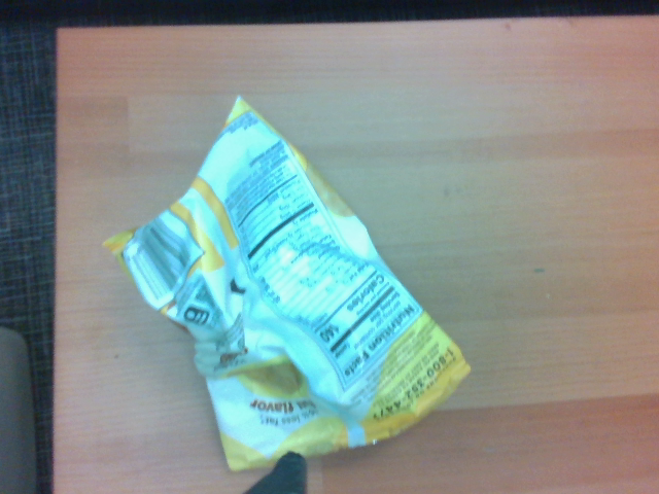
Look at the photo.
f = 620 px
Query: camera to the surface at (x=552, y=435) distance pls
Answer in mm.
Result: 352
Query: What distance is the surface at (x=62, y=213) from the camera at, in mm?
Result: 343
Query: camera to the surface at (x=578, y=420) distance pls
Answer in mm.
Result: 355
Query: Does the gap between the lens and the surface at (x=543, y=417) exceed 200 mm? Return a boolean.
Result: True
Query: So how far is the surface at (x=599, y=282) from the surface at (x=179, y=338), in mm?
Result: 244
Query: Depth of the surface at (x=551, y=438) from the viewer, in mm?
Result: 351
